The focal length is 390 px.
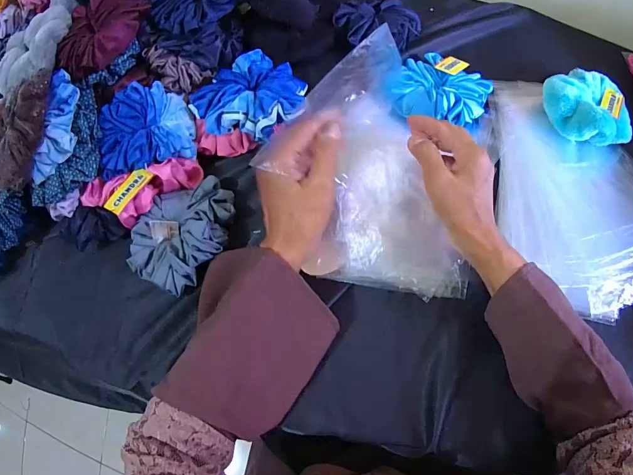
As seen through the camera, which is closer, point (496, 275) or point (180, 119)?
point (496, 275)

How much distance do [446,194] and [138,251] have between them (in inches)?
12.64

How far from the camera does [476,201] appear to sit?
0.309 meters

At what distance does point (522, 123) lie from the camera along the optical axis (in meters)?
0.426

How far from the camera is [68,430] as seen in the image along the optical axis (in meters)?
0.998

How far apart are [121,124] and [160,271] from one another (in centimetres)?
17.6

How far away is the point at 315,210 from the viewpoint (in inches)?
12.81

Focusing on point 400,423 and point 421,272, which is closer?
point 400,423

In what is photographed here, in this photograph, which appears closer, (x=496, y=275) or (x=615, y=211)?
(x=496, y=275)

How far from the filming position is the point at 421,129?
36.6 cm

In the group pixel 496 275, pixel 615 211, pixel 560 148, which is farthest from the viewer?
pixel 560 148

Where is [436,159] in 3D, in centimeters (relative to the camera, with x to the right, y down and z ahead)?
(10.5, -7.1, 32.8)

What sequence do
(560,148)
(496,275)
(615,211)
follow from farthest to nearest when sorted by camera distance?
(560,148)
(615,211)
(496,275)

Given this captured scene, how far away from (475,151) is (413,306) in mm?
160

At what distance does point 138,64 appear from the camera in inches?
16.32

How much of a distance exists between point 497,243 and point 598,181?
0.217 meters

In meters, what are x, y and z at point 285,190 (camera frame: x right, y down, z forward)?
(-0.027, -0.040, 0.327)

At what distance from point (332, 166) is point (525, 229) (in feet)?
0.708

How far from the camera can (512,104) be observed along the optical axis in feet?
1.452

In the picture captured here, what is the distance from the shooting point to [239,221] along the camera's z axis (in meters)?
0.419

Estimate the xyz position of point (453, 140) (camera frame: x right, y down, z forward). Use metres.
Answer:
(0.125, -0.092, 0.335)

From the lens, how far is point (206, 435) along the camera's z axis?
0.950ft

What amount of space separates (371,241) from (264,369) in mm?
162
